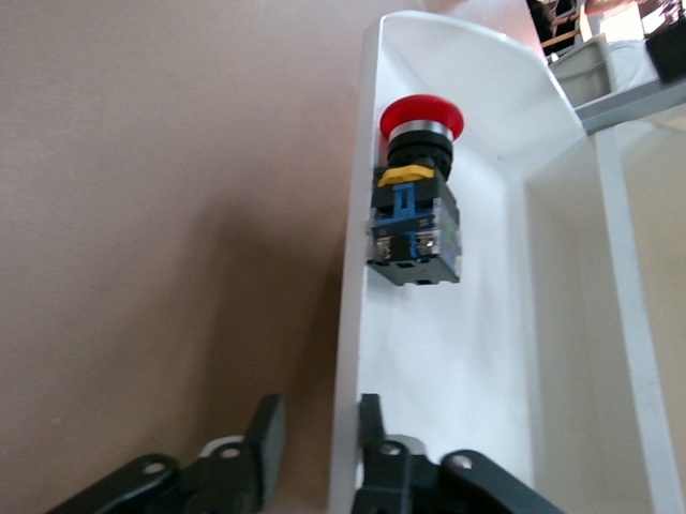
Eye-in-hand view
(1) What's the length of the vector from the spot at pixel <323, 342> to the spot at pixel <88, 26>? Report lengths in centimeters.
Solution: 26.5cm
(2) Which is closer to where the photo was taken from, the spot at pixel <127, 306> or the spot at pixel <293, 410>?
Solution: the spot at pixel <127, 306>
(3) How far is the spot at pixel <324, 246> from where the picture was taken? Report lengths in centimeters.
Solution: 36.5cm
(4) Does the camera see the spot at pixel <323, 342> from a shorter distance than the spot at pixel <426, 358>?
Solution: no
